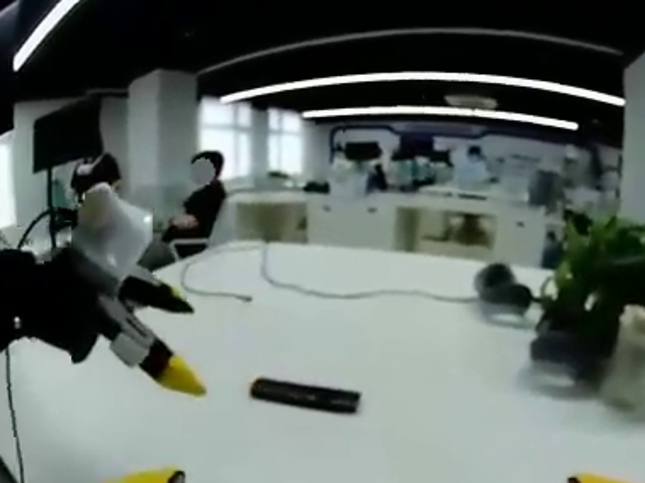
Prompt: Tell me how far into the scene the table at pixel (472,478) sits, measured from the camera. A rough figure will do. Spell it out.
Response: Twenty-eight centimetres

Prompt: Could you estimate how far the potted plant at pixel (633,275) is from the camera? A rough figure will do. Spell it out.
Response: Thirty-seven centimetres

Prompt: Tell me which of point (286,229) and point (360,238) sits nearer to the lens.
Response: Point (360,238)

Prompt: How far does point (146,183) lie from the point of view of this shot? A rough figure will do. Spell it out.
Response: Three hundred sixty-seven centimetres

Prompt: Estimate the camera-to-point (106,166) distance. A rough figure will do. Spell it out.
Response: Two hundred forty centimetres

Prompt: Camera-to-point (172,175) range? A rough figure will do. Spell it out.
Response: Three hundred eighty-three centimetres

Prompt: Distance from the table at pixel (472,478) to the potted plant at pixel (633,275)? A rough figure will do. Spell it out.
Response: Thirty-seven centimetres

